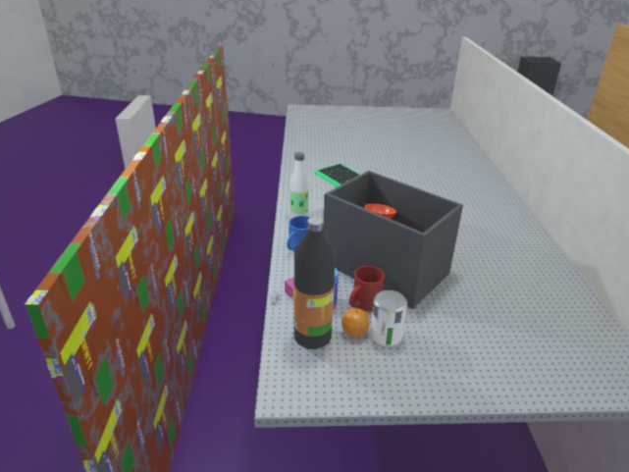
**Say the depth of the can @ <388, 318>. Answer in cm.**
107

**Looking from the camera, how much further away is the mug @ <366, 289> than the bottle @ <313, 288> in cm?**
17

**Say the depth of the spot at <300, 363>. Answer in cm.**
108

